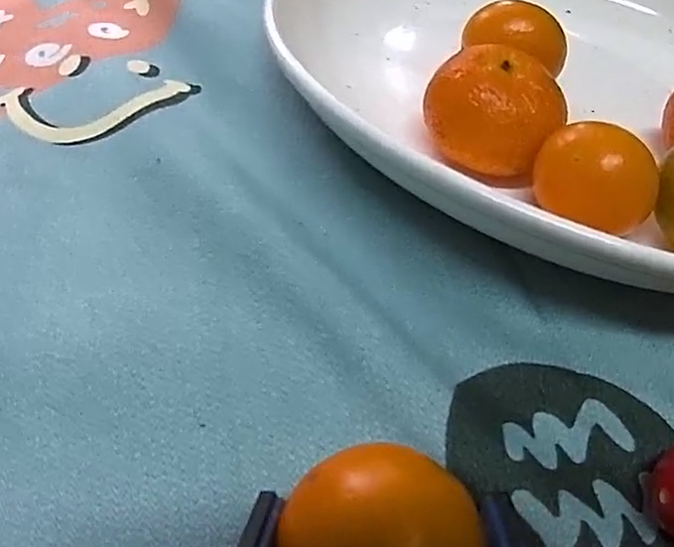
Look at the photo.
measured depth of the orange near (384, 546) (inches) = 3.6
range to the surface at (670, 451) (inches) = 4.8
